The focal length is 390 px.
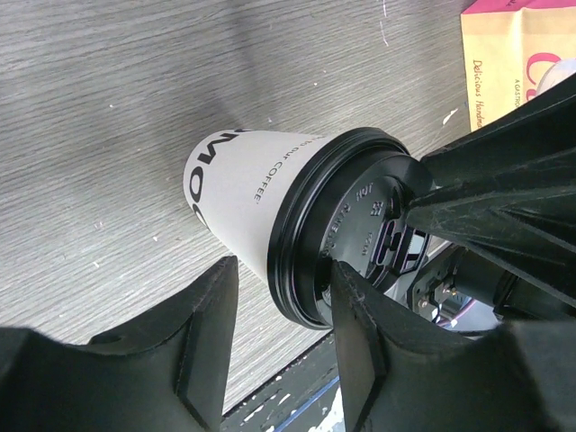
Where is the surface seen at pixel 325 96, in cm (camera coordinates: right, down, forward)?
(2.7, -8.6, 28.0)

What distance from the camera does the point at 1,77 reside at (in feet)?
0.537

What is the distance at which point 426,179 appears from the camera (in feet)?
0.556

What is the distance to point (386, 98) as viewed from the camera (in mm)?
322

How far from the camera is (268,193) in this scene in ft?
0.508

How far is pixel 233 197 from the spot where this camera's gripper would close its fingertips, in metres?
0.043

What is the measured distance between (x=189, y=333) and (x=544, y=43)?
14.41 inches

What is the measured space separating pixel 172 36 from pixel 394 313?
182 millimetres

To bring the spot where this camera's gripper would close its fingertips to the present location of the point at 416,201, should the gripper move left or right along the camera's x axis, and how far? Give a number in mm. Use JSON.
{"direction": "right", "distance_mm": 56}

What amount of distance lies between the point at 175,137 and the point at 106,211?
5.5 centimetres

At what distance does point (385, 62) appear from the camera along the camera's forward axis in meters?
0.308

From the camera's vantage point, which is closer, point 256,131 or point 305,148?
point 305,148

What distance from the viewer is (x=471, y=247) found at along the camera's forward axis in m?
0.161

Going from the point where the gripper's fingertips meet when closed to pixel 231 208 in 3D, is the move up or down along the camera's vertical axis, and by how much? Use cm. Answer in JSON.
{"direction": "up", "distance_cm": 2.2}

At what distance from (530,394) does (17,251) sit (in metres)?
0.217

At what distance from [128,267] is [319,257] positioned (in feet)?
0.446

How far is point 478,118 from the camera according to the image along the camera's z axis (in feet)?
1.343

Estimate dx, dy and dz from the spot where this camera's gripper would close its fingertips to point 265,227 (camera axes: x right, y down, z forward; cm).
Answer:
(-0.6, -1.4, 0.1)

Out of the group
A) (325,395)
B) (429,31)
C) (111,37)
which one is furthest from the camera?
(325,395)

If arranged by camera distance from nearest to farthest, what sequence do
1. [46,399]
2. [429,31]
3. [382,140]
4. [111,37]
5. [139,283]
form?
[46,399], [382,140], [111,37], [139,283], [429,31]

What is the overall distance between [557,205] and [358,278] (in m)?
0.075

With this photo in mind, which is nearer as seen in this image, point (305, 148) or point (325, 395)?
point (305, 148)

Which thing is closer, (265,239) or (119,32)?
(265,239)

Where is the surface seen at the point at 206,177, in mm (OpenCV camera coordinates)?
(-42, -20, 201)

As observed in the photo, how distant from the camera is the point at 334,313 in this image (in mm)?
124

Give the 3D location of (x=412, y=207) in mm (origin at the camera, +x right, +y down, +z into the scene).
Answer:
(52, -4, 161)

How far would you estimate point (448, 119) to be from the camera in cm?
39.0
